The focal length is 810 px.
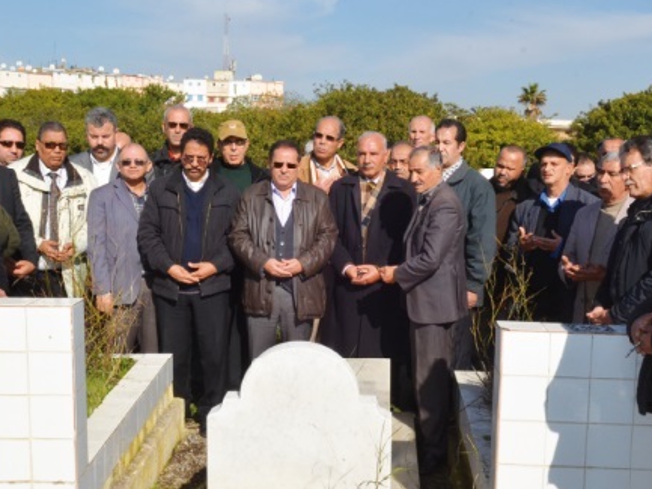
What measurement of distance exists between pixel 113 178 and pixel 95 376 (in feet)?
6.53

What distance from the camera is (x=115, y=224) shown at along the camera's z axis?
5.95 meters

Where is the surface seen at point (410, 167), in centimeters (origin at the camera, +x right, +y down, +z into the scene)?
(54, -49, 521)

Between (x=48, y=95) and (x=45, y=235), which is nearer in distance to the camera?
(x=45, y=235)

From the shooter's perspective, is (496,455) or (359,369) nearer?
(496,455)

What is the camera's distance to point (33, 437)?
12.0ft

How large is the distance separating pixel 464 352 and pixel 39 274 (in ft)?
10.9

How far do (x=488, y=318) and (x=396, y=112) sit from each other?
93.1 ft

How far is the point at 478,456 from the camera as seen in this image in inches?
163

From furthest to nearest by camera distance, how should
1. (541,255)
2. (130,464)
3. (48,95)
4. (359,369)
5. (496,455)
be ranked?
1. (48,95)
2. (541,255)
3. (359,369)
4. (130,464)
5. (496,455)

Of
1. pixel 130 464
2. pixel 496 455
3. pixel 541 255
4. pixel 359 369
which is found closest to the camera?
pixel 496 455

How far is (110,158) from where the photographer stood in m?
6.84

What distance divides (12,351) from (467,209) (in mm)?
3761

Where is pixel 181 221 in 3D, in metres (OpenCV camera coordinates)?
(-1.04, -0.16, 5.88)

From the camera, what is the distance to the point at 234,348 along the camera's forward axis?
623 cm

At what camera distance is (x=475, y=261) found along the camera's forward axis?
20.4 ft

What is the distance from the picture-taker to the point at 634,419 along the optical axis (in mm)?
3432

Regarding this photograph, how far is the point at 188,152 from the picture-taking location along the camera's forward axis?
19.3 ft

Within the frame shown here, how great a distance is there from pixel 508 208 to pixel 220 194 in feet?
9.80

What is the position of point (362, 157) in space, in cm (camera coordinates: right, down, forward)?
(29, -69, 649)

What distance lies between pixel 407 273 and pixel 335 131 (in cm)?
220

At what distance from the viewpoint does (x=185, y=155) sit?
589cm
